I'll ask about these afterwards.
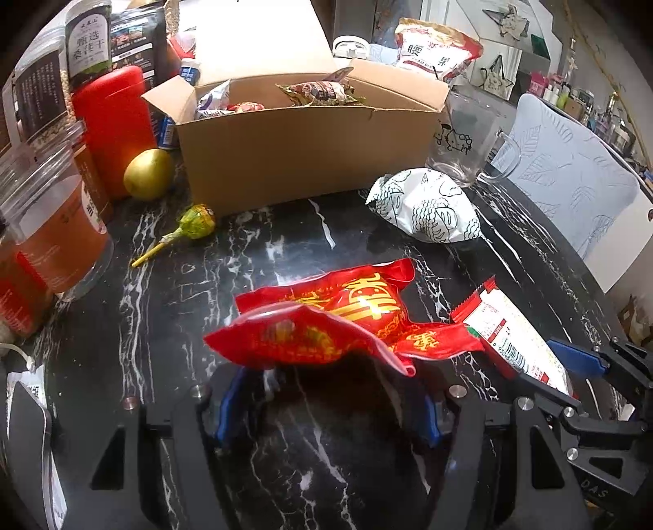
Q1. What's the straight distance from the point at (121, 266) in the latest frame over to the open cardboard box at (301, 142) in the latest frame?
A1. It comes to 17.6 centimeters.

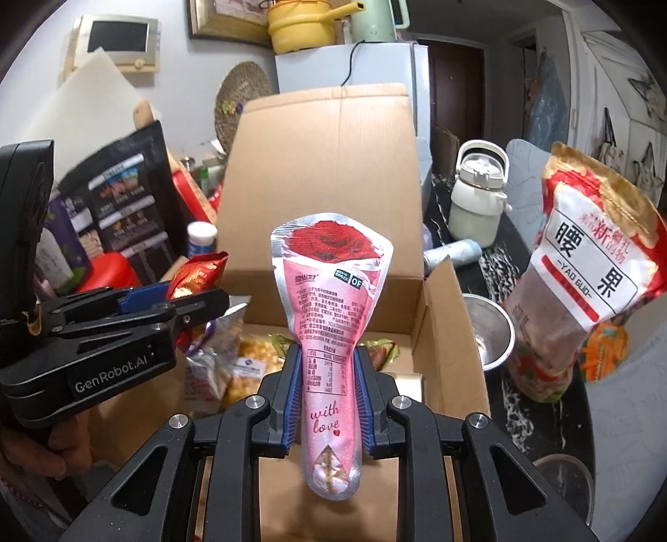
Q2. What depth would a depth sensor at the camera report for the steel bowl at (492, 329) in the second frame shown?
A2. About 23.9 centimeters.

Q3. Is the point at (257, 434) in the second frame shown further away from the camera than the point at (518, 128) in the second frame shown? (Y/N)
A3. N

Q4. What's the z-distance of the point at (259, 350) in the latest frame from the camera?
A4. Depth: 25.2 centimeters.

